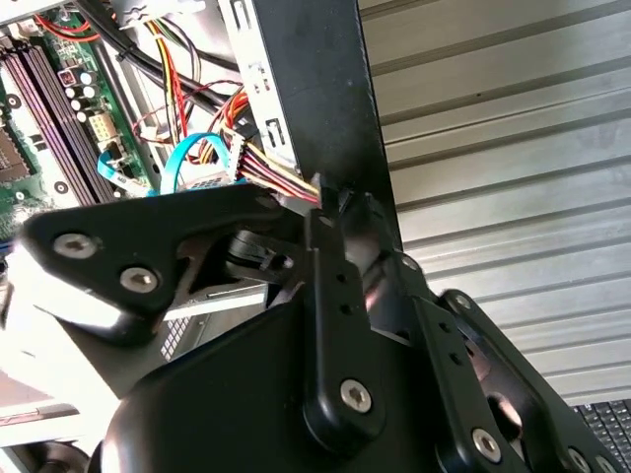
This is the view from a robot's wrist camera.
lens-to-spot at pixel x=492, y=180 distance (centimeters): 34
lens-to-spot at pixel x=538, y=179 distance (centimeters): 34
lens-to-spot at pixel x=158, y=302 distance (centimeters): 7
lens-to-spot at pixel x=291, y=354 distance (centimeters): 8
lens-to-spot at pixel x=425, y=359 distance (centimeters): 9
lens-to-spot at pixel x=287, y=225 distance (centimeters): 12
